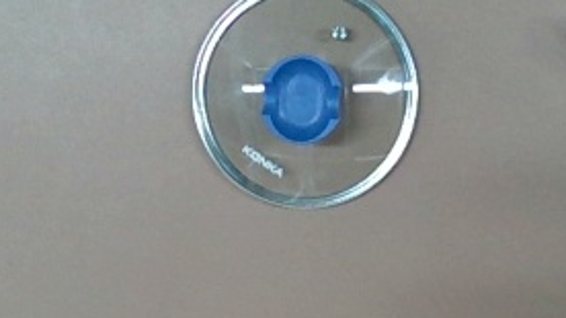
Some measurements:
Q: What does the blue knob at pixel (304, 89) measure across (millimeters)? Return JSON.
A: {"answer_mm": 54}
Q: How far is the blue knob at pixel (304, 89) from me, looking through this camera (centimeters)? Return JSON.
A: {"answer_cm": 55.9}
